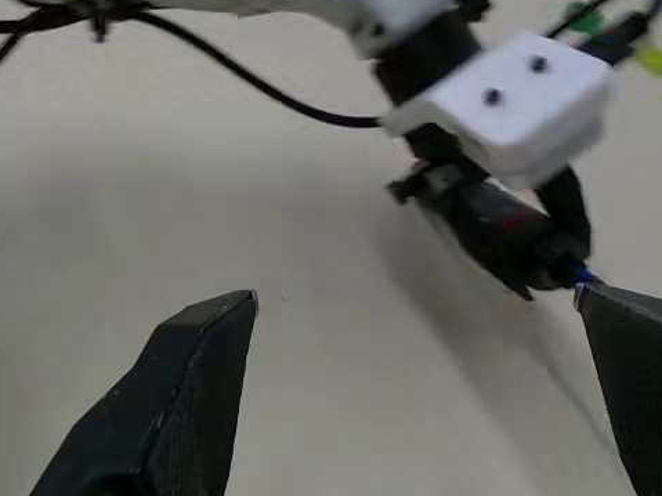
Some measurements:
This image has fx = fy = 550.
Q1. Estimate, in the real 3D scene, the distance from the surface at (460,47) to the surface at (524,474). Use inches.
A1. roughly 8.3 in

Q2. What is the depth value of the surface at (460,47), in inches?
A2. roughly 9.1 in

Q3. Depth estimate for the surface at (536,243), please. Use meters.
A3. roughly 0.260 m

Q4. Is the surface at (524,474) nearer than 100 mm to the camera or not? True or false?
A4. false

